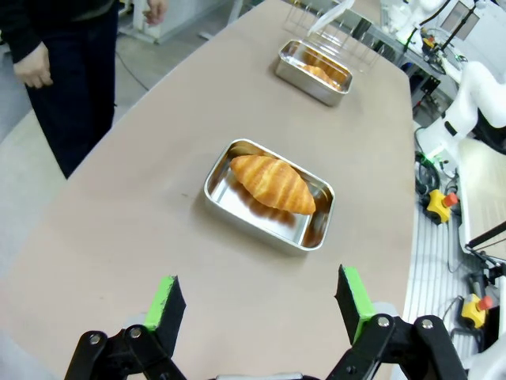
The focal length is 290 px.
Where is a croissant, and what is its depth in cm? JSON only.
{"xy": [273, 182], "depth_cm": 42.0}
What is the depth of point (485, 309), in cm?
57.6
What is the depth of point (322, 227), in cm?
42.5
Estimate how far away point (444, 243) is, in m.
0.75
